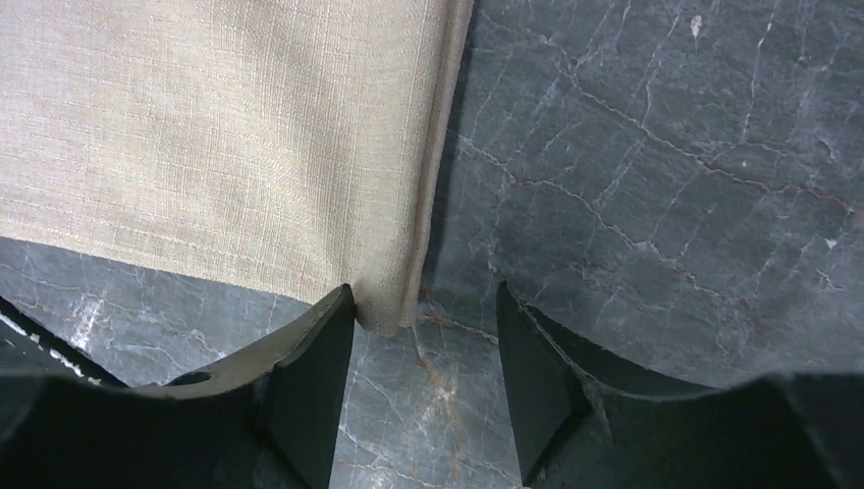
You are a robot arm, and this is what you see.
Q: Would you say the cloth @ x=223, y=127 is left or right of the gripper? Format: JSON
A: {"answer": "left"}
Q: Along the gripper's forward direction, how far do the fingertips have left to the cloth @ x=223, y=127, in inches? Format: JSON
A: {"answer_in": 1.9}
